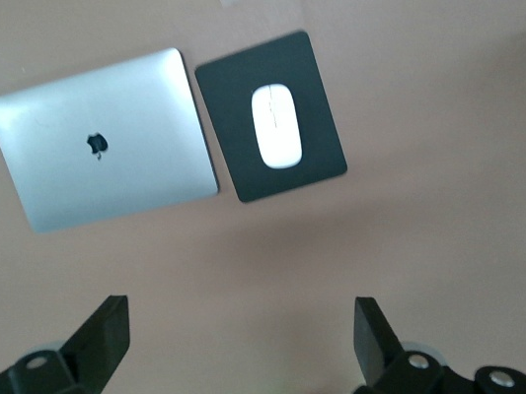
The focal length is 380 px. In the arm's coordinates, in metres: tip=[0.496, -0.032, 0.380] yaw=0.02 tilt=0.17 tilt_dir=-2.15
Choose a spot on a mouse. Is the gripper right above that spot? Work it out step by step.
Mouse: pixel (278, 126)
Going straight down, the gripper lands at: (284, 146)
Error right in the picture ≈ -0.007 m
Error up in the picture ≈ 0.027 m
Picture right, in the arm's axes = (cos(yaw), sin(yaw)) = (cos(0.02), sin(0.02)) = (1.000, 0.020)
Picture up, in the arm's axes = (-sin(yaw), cos(yaw)) = (-0.020, 1.000)
Move = error right × picture right + error up × picture up = -0.007 × (1.000, 0.020) + 0.027 × (-0.020, 1.000) = (-0.008, 0.027) m
Target = tip + move = (0.496, -0.032) + (-0.008, 0.027) = (0.488, -0.005) m
Length of the move = √((-0.008)² + 0.027²) = 0.028 m
Lined up (within 0.02 m)? 0.028 ≥ 0.02, so no
